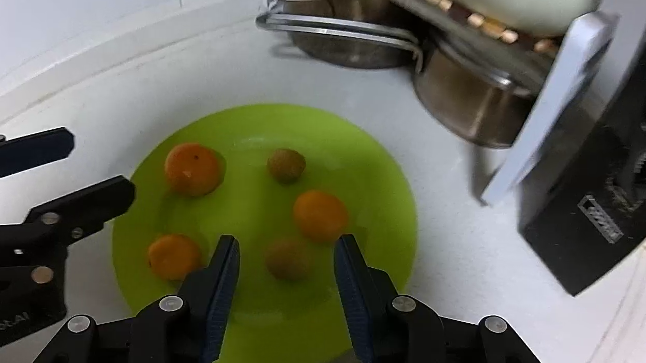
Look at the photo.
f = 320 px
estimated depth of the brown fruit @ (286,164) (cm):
23.7
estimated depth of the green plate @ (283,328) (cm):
17.1
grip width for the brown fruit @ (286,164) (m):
0.027
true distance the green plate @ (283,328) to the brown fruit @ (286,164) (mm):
117
